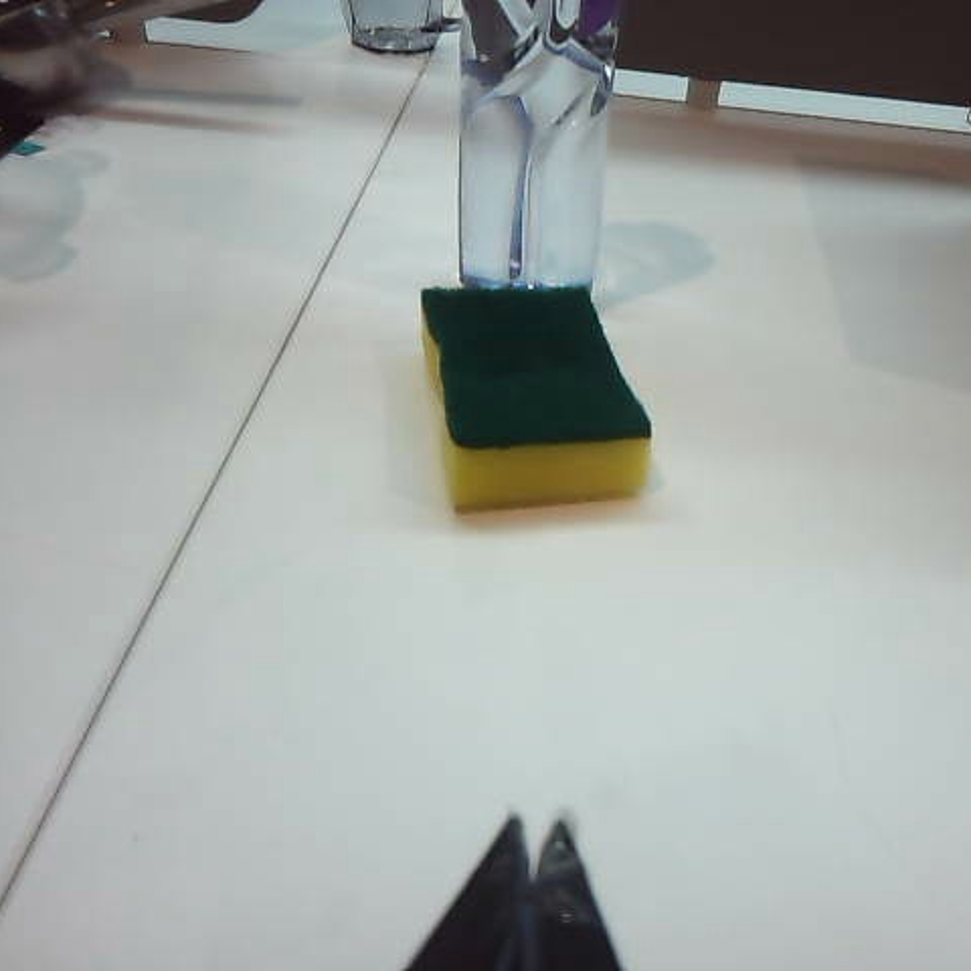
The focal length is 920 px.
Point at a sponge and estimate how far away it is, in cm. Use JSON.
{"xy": [547, 423], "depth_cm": 31.2}
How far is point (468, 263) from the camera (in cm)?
41.8
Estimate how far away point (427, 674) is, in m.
0.263
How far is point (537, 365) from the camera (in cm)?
34.0
